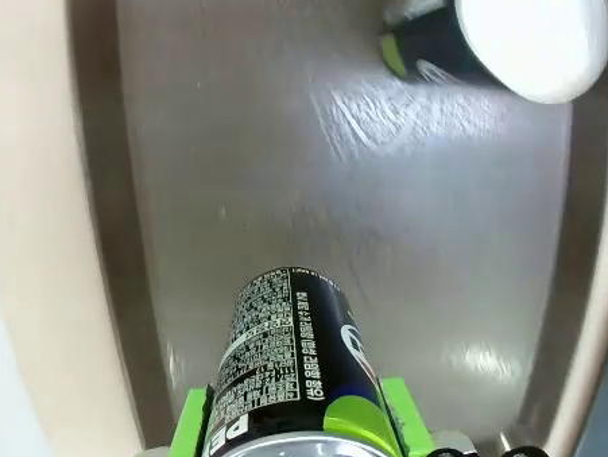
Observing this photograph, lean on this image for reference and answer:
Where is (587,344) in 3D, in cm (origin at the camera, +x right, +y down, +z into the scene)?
(21.0, 8.1, 31.1)

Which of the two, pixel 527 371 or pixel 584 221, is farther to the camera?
pixel 527 371

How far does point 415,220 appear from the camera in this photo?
270 millimetres

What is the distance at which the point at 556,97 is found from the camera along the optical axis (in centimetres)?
13.4

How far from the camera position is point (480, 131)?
0.836 feet

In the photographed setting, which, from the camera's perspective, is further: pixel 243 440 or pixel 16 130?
pixel 16 130

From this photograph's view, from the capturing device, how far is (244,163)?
25.4 cm

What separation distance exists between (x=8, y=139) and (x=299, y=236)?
0.584ft

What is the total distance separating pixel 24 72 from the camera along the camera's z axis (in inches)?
9.06

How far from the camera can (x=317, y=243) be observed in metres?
0.271

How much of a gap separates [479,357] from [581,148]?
14.9 cm

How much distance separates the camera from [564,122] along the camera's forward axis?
10.06 inches

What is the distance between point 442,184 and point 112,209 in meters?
0.180

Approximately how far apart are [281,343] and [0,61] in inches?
8.90

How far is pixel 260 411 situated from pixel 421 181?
0.610ft

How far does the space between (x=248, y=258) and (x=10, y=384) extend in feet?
0.687

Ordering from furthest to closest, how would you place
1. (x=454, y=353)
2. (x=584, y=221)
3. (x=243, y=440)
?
(x=454, y=353)
(x=584, y=221)
(x=243, y=440)

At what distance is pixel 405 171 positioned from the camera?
0.260m

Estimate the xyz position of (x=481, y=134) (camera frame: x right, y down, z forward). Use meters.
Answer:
(0.098, -0.053, 0.256)

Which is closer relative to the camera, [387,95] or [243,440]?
[243,440]

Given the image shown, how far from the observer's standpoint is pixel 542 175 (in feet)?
0.871

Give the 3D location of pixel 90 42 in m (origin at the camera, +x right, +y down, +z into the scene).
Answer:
(-0.103, -0.094, 0.214)

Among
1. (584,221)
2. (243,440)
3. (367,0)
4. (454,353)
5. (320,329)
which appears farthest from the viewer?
(454,353)
